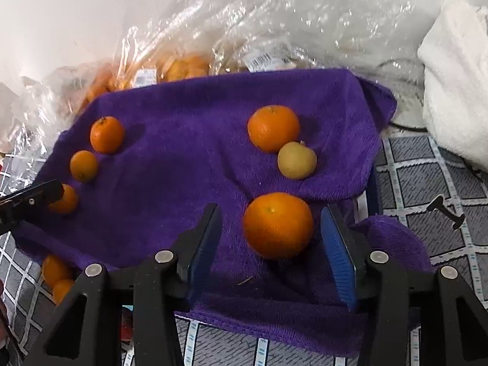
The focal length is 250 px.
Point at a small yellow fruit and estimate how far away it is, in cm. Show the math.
Position in the image: (296, 160)
Endpoints: (278, 154), (315, 168)
Size in the image = √((315 - 278)² + (168 - 154)²) = 40 px
Physical size ≈ 2.8 cm
Distance = focal length × physical size / size in the image = 250 × 2.8 / 40 = 17.5 cm
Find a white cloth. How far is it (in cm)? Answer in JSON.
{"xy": [478, 98], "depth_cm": 13.3}
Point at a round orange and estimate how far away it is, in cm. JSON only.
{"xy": [278, 225], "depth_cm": 12.5}
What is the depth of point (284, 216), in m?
0.127
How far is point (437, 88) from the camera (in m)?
0.179
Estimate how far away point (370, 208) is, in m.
0.132
